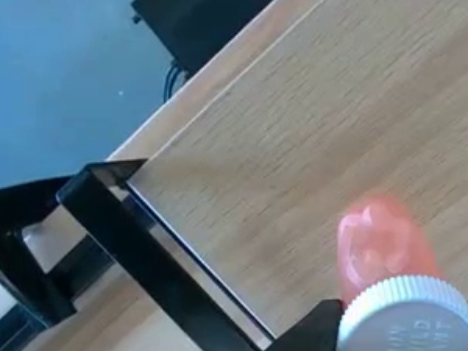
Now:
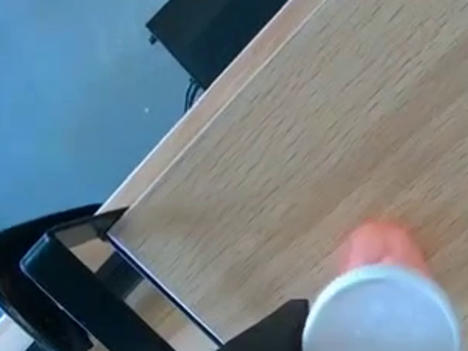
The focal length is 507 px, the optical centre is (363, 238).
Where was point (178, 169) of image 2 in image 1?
[201, 123]
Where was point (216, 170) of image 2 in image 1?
[237, 126]
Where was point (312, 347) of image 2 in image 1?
moved
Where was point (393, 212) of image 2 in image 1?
[400, 176]
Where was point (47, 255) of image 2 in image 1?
[83, 189]
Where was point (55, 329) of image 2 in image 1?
[39, 293]
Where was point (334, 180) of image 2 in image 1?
[348, 142]
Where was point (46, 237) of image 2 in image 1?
[82, 172]
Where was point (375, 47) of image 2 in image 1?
[393, 21]
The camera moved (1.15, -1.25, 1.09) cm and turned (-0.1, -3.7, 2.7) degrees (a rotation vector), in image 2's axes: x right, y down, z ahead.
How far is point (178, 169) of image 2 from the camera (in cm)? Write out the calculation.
Match in image 1: (201, 123)
Lens distortion: small
With the camera's turn undone = (201, 123) rotated by (0.1, 3.7, -2.7) degrees = (231, 131)
Shift in x = 231 - 178 = 53 px
Pixels from centre = 231 - 363 = -132 px
Depth = (focal length * move right - pixels from centre * move ahead) / shift = (507 * 1.15 - (-132) * 1.09) / 53 = (583.05 - (-143.88)) / 53 = 726.93 / 53 = 13.7 cm
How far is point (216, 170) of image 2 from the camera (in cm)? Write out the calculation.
Match in image 1: (237, 126)
Lens distortion: small
With the camera's turn undone = (237, 126) rotated by (0.1, 3.7, -2.7) degrees = (266, 132)
Shift in x = 266 - 216 = 50 px
Pixels from centre = 266 - 363 = -97 px
Depth = (focal length * move right - pixels from centre * move ahead) / shift = (507 * 1.15 - (-97) * 1.09) / 50 = (583.05 - (-105.73)) / 50 = 688.78 / 50 = 13.8 cm
